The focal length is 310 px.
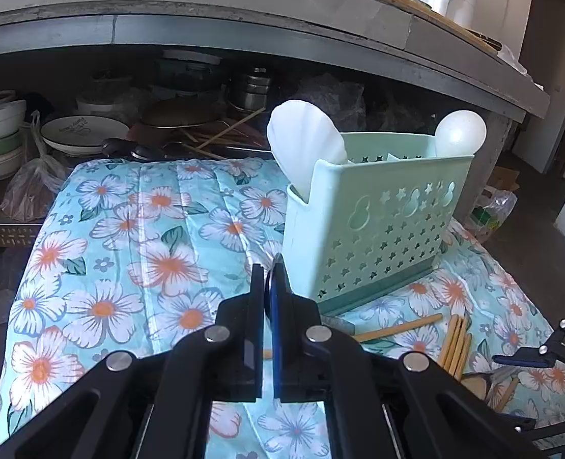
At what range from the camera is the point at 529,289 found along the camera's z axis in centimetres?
118.6

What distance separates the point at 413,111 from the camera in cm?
74.2

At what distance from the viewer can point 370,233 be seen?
0.238m

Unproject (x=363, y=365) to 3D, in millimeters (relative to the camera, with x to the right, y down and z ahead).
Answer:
(20, 34, 70)

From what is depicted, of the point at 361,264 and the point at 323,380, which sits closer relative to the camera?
the point at 323,380

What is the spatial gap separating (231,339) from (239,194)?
0.306 m

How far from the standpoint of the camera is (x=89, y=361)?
0.561 feet

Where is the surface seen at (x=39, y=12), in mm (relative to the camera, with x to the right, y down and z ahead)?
(-250, -215, 187)

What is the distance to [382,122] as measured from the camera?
756 mm

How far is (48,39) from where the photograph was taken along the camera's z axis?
0.787 ft

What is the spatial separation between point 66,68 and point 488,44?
106.6 cm

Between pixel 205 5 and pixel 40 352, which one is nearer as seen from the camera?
pixel 40 352

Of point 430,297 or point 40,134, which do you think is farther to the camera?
point 40,134

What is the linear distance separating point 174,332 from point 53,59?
87.3 centimetres

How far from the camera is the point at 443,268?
34.2 centimetres

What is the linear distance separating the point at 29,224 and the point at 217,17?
45.7 cm

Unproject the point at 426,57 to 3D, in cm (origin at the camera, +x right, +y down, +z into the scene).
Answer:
(21.9, -24.7, 37.7)

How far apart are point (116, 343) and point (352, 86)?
672 mm

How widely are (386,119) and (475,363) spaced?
666 millimetres

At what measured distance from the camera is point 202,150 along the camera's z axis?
1.878 feet

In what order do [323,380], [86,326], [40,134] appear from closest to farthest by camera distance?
[323,380], [86,326], [40,134]

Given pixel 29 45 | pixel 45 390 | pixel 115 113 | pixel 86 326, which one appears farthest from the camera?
pixel 115 113

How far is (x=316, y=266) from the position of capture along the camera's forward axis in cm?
22.7
